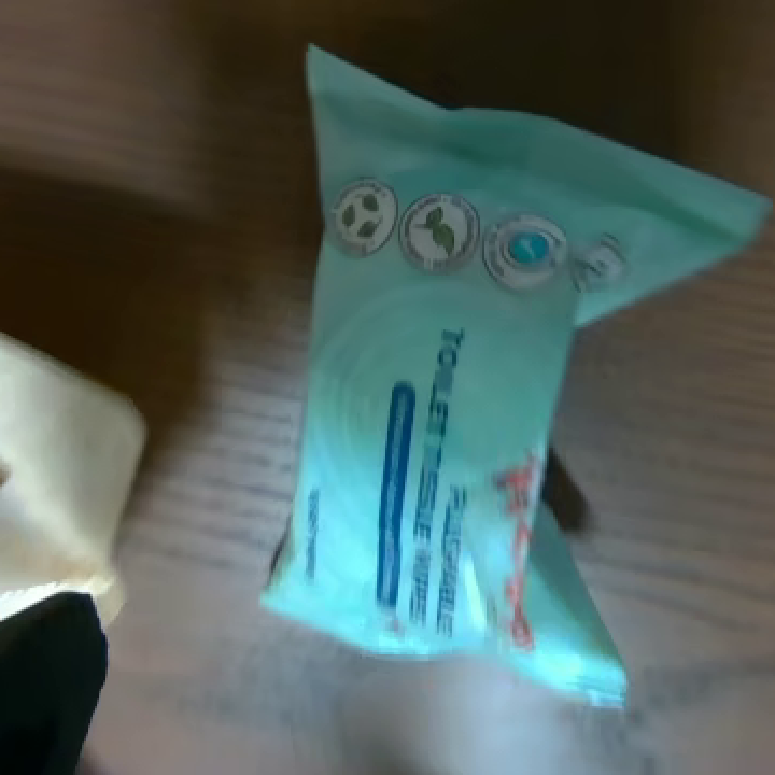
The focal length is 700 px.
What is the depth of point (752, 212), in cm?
11.8
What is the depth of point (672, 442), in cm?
17.4
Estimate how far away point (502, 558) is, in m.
0.128
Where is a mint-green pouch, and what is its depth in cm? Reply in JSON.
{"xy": [511, 224], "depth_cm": 11.8}
